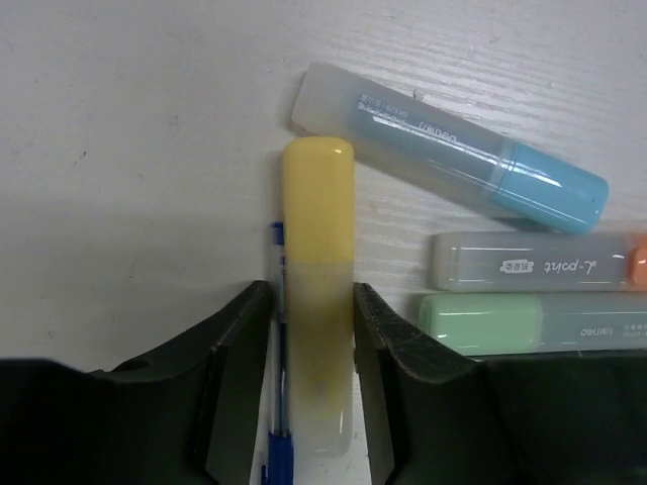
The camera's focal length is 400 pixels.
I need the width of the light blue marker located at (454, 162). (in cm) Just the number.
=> 2.2
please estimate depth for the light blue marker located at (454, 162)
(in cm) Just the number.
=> 13.5
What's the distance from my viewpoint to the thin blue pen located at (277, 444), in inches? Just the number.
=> 6.1
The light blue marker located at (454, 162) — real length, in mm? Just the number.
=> 116
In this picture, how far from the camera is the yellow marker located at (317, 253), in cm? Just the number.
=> 13.3
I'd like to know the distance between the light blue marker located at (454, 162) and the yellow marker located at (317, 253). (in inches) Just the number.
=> 2.2
